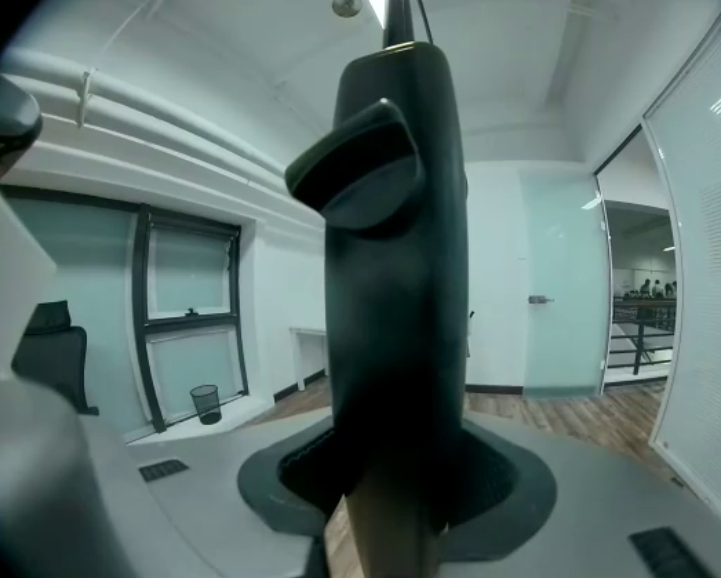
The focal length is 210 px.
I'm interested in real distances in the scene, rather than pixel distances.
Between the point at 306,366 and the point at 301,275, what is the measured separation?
3.519 ft

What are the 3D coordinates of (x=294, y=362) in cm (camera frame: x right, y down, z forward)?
(-75.6, 80.4, 224.3)

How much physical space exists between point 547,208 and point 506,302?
104.5 cm

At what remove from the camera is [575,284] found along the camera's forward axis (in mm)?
1342

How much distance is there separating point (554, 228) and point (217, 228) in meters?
3.17

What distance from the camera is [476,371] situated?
1822 millimetres

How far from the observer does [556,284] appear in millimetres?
1446

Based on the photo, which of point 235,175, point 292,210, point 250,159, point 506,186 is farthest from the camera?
point 292,210

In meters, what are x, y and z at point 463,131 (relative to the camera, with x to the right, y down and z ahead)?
(1.165, -1.936, 2.005)

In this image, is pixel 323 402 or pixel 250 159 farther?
pixel 323 402

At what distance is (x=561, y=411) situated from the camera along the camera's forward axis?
114.1 cm

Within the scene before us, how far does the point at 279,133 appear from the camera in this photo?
1938mm

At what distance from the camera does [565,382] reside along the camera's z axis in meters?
1.34

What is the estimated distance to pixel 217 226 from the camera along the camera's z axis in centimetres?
176.5

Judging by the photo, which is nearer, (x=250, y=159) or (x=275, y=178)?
(x=250, y=159)

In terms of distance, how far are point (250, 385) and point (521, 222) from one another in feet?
10.31

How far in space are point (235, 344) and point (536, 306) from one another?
2973 mm

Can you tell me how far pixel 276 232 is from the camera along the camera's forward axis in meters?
2.11

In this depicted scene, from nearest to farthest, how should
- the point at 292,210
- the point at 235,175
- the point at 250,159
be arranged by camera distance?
the point at 250,159, the point at 235,175, the point at 292,210

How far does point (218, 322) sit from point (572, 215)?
3.53 m

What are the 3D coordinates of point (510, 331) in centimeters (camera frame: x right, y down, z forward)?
(144.1, 40.3, 166.3)

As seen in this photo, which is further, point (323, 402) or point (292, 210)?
point (292, 210)

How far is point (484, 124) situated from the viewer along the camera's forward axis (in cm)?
188.2
